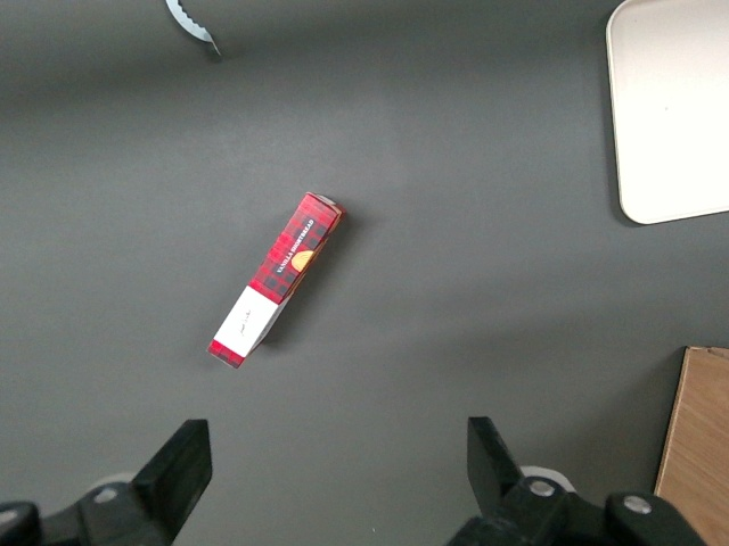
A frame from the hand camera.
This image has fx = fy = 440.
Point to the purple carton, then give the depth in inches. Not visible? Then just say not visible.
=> not visible
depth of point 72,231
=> 21.4 in
